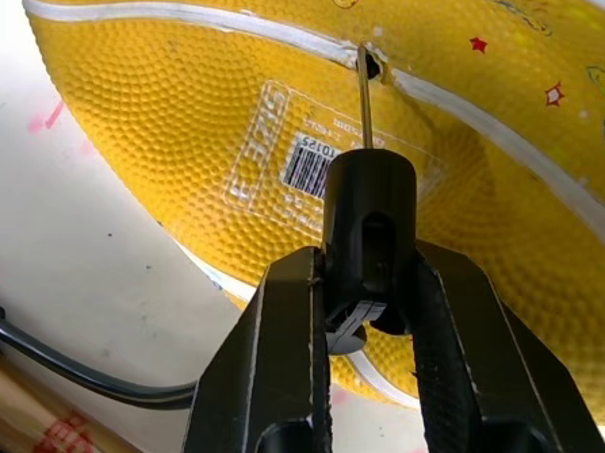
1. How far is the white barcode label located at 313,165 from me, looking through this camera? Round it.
It's roughly 13 cm from the lens.
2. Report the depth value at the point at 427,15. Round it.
Maybe 10 cm.
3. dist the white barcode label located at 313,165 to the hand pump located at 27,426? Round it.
Somewhere around 19 cm.
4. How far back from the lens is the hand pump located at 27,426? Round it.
23 cm from the camera.
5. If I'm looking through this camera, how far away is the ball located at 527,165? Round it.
10 cm from the camera.
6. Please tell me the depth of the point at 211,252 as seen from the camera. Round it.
14 cm from the camera.
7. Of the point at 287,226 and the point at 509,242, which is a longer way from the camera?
I'd go with the point at 287,226.
